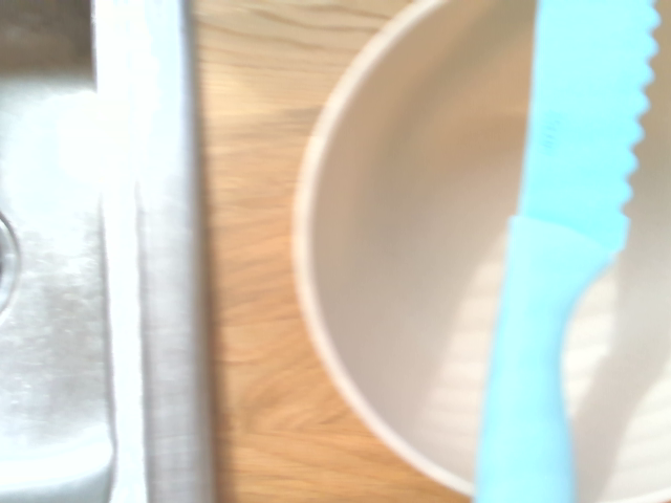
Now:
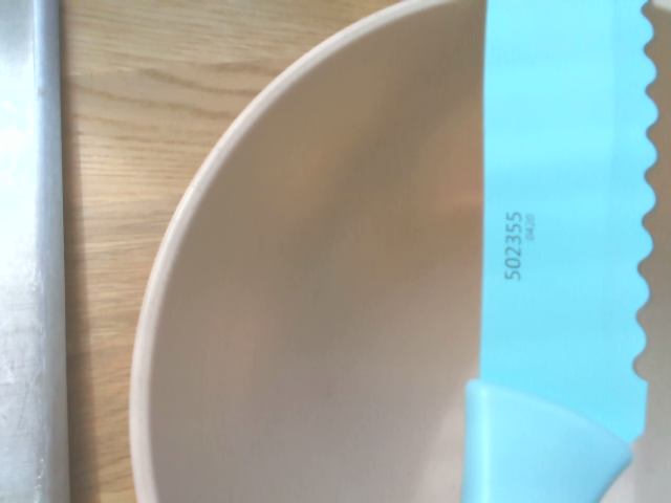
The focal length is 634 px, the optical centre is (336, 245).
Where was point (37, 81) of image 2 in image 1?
[172, 17]
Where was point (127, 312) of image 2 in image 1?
[242, 199]
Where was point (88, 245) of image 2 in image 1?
[213, 148]
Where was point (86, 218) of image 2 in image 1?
[211, 128]
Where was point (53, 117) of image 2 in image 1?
[186, 47]
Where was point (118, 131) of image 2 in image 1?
[234, 59]
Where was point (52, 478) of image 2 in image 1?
[194, 316]
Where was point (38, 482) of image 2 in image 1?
[184, 318]
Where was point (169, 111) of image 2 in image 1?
[273, 44]
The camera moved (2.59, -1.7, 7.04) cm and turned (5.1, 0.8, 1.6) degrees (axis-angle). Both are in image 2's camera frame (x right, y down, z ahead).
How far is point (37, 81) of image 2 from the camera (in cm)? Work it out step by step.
In image 1: (172, 17)
Lens distortion: small
Without the rotation = (172, 17) rotated by (-5.1, -0.8, -1.6) degrees = (162, 83)
Shift in x = 162 - 37 = 125 px
Pixels from centre = 162 - 336 = -174 px
Depth = (focal length * move right - pixels from centre * move ahead) / shift = (634 * 2.59 - (-174) * 7.04) / 125 = (1642.06 - (-1224.96)) / 125 = 2867.02 / 125 = 22.9 cm
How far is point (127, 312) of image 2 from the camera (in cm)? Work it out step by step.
In image 1: (242, 199)
Lens distortion: small
Without the rotation = (242, 199) rotated by (-5.1, -0.8, -1.6) degrees = (233, 258)
Shift in x = 233 - 127 = 106 px
Pixels from centre = 233 - 336 = -103 px
Depth = (focal length * move right - pixels from centre * move ahead) / shift = (634 * 2.59 - (-103) * 7.04) / 106 = (1642.06 - (-725.12)) / 106 = 2367.18 / 106 = 22.3 cm
